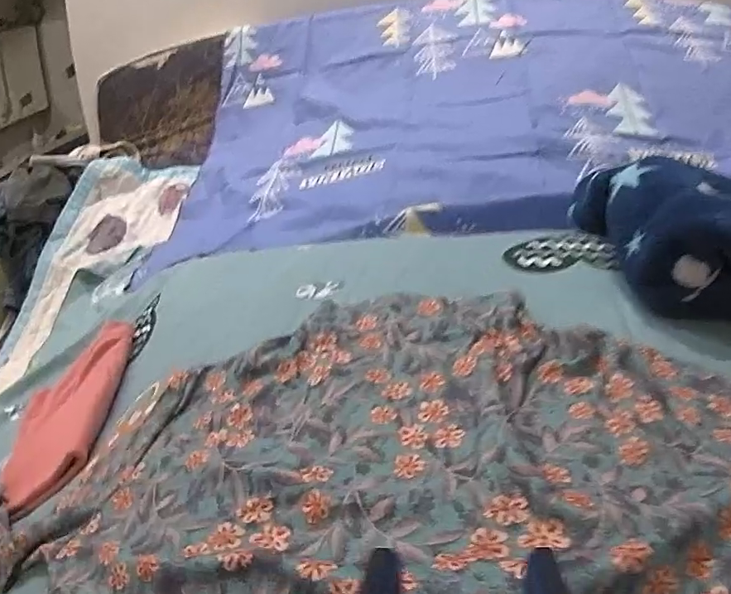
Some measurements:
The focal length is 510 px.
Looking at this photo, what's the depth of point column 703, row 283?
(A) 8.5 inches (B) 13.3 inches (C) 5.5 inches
(B)
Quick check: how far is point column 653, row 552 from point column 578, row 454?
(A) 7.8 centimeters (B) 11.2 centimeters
(A)
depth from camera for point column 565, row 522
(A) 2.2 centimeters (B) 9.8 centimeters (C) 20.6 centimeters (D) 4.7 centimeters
(C)
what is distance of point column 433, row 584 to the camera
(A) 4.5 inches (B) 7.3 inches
(B)
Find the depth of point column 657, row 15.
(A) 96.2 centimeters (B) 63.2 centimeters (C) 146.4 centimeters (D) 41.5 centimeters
(A)
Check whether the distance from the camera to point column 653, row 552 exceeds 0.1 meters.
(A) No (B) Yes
(B)
